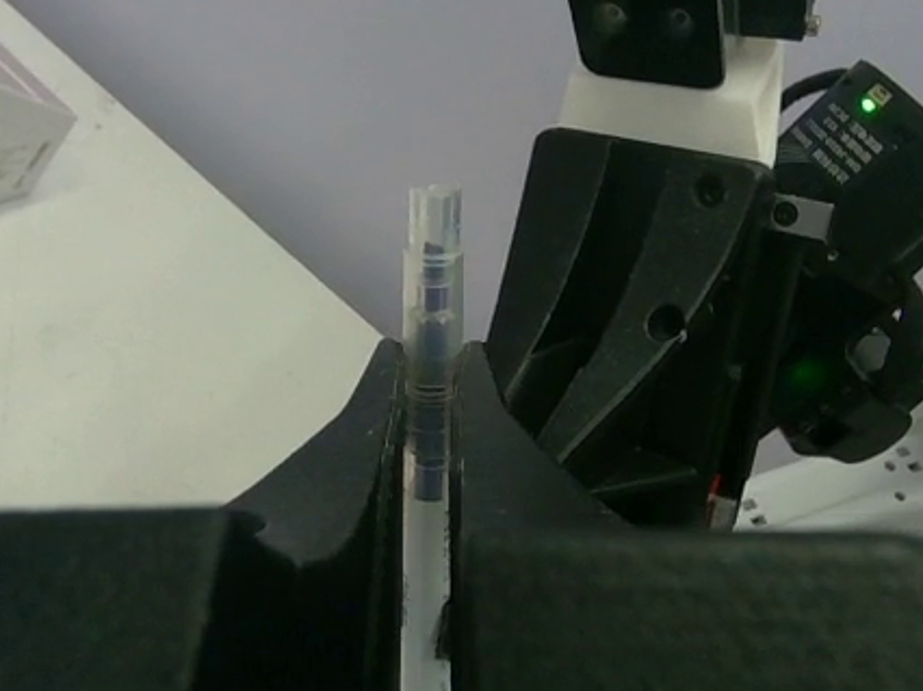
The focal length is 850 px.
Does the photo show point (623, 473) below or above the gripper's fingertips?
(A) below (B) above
A

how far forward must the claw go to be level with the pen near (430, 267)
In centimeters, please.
0.7 cm

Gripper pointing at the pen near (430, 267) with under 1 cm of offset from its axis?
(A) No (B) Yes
A

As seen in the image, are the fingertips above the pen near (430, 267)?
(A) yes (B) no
B

